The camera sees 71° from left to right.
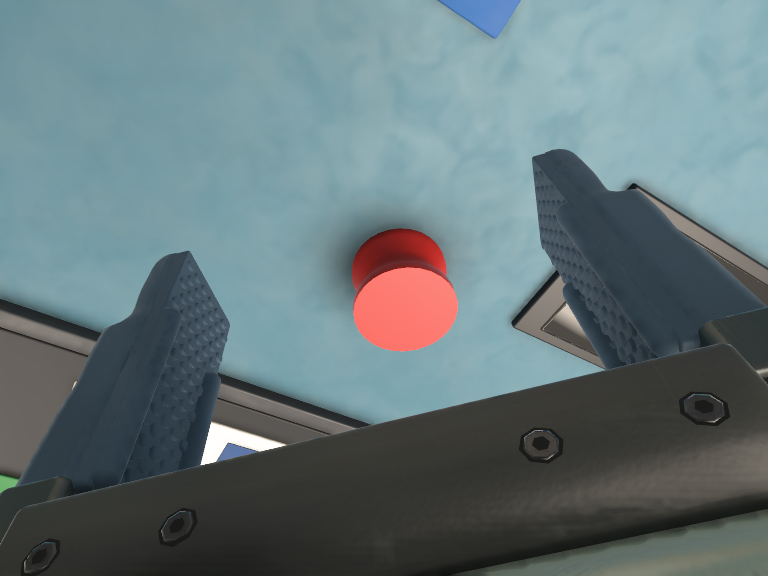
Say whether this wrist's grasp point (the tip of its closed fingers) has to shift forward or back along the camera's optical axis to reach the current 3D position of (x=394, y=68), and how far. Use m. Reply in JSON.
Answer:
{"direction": "forward", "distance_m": 0.170}

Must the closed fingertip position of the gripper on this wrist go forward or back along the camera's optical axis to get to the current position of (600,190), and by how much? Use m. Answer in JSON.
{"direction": "back", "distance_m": 0.035}

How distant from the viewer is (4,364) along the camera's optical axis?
16.11 inches

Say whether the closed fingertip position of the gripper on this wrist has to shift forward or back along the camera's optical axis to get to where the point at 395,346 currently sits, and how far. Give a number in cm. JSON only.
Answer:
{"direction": "forward", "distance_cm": 22.5}

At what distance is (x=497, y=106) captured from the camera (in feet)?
1.116

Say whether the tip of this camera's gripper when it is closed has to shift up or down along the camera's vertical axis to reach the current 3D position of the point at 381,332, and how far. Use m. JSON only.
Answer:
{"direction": "down", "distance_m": 0.042}

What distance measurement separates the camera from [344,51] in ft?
1.034

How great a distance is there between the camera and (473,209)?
38.0 cm

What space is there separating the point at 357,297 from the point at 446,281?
59mm

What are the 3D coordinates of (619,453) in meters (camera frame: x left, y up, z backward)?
(-0.025, -0.017, -0.057)

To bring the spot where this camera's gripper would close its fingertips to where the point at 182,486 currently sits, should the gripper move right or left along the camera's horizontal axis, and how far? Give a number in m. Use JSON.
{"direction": "left", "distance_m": 0.021}

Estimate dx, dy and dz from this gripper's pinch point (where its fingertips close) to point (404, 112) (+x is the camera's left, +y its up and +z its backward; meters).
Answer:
(-0.017, 0.098, -0.185)

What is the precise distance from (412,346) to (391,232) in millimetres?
81

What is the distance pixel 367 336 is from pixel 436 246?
0.081 meters

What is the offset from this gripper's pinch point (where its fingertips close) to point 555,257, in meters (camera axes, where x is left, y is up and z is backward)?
(-0.049, -0.004, 0.010)

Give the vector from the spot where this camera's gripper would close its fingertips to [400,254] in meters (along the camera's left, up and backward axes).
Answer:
(-0.015, 0.011, -0.215)

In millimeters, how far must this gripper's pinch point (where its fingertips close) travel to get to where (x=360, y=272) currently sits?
233

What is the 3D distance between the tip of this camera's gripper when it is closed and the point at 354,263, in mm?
237

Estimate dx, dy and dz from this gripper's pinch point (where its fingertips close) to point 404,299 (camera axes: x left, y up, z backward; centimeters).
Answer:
(-1.8, -1.9, -20.3)

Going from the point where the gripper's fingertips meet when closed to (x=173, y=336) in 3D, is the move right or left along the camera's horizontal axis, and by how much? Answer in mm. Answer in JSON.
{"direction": "left", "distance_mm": 43}
